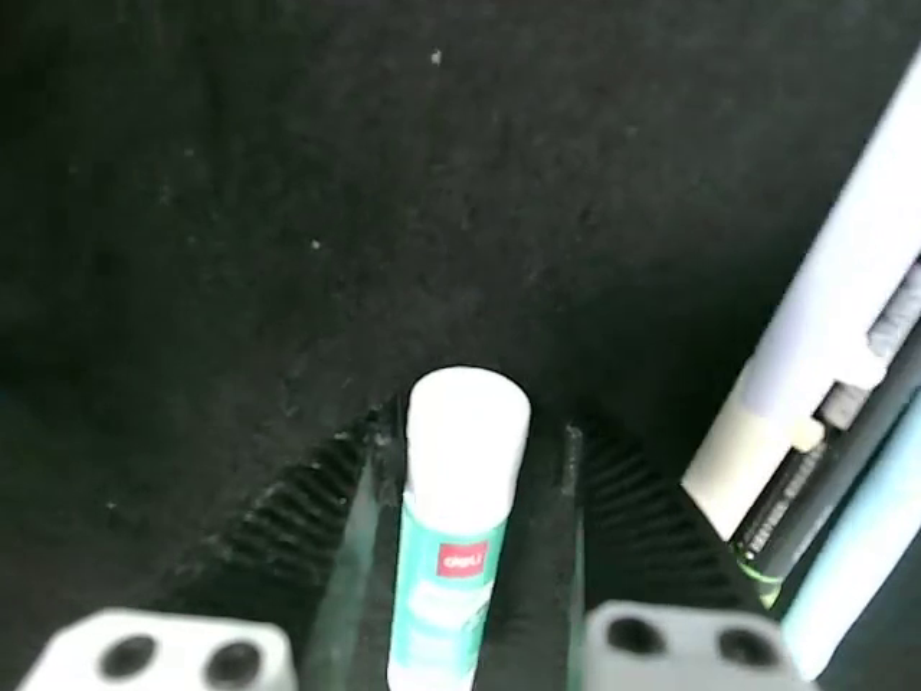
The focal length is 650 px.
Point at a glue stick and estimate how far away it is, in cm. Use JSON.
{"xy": [468, 418], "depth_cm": 11.3}
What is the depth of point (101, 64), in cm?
9.6
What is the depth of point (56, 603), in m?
0.159
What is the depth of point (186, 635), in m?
0.076
